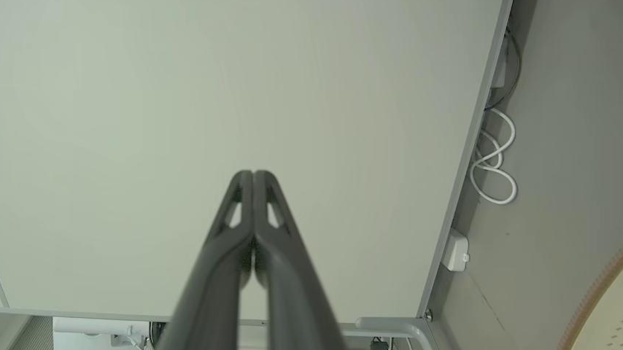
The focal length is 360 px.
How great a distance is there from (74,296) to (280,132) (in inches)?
29.53

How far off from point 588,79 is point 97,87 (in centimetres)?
87.9

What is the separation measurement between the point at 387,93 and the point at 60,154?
2.357 feet

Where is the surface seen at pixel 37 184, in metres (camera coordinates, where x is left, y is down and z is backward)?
(0.637, 0.023, -0.742)

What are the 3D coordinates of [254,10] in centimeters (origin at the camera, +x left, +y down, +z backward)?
(10.6, -30.5, -63.9)

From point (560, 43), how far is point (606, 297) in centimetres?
45.9

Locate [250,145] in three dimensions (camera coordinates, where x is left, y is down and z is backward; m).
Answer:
(0.133, -0.065, -0.764)

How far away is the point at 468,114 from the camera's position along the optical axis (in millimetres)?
796

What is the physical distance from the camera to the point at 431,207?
898 mm

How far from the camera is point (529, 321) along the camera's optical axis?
29.69 inches

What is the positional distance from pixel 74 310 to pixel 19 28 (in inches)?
30.41

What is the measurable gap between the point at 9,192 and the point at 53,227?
13.1 centimetres

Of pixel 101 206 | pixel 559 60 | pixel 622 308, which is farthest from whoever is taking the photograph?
pixel 101 206

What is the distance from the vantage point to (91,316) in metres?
0.954

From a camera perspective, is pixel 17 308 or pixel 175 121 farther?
pixel 17 308

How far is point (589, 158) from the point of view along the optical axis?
0.626 meters

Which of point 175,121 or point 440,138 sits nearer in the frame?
point 175,121

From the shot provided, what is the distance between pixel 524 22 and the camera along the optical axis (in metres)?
0.758

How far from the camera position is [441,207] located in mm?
901

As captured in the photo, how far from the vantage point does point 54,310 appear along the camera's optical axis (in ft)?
3.015

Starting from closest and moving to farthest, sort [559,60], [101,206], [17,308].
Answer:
[559,60] → [101,206] → [17,308]

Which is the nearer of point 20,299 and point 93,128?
point 93,128

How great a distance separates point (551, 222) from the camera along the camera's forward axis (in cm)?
70.6
